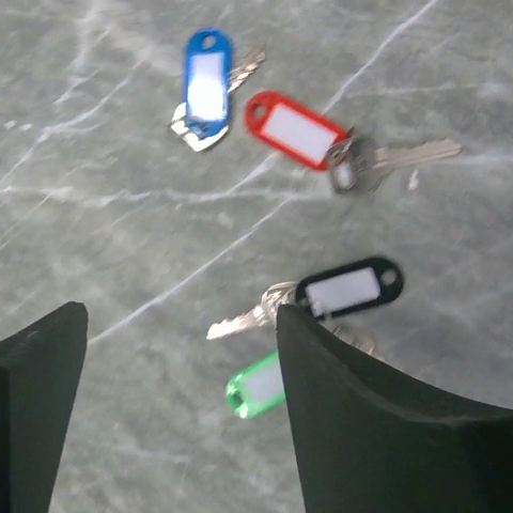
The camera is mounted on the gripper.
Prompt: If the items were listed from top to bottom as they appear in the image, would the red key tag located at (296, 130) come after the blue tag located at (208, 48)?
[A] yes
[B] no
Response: A

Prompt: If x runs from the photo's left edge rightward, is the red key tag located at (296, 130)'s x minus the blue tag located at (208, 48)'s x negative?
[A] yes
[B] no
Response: B

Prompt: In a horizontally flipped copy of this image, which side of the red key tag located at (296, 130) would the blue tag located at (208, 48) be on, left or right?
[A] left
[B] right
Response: B

